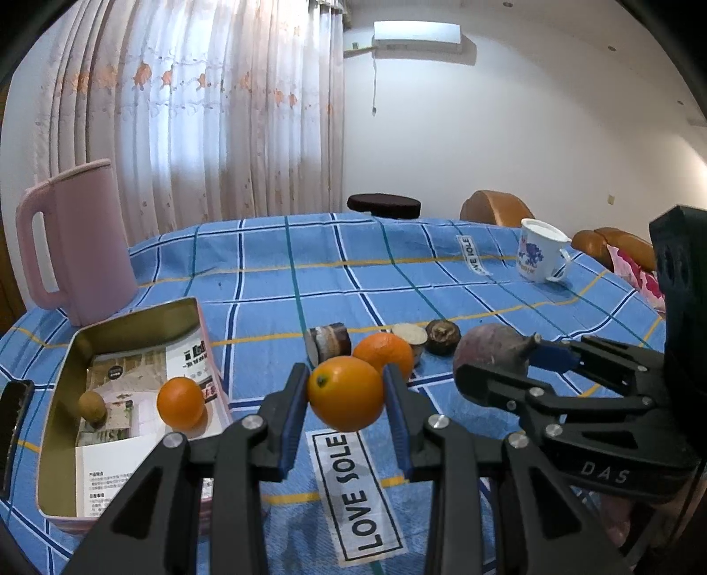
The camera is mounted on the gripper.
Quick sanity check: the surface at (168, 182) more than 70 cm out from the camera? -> yes
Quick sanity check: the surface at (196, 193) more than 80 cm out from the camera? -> yes
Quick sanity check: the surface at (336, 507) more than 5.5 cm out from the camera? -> yes
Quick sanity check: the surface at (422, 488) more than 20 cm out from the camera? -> no
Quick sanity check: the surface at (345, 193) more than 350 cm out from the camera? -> no
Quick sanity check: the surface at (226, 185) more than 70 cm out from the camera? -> yes
